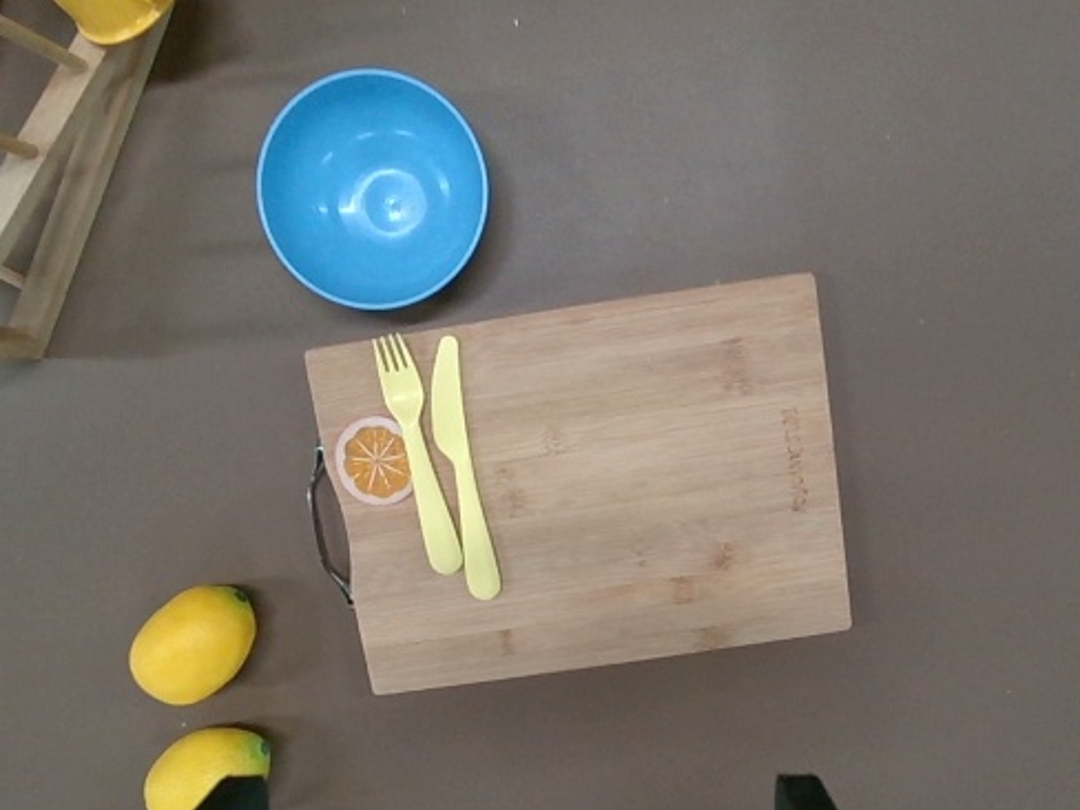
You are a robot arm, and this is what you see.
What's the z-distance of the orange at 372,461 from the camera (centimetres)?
Depth: 55.2 centimetres.

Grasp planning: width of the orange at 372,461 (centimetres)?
It's about 4.7 centimetres across.

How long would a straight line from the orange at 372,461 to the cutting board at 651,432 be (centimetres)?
The distance is about 18.0 centimetres.

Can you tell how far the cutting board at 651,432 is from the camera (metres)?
The depth is 0.551 metres.

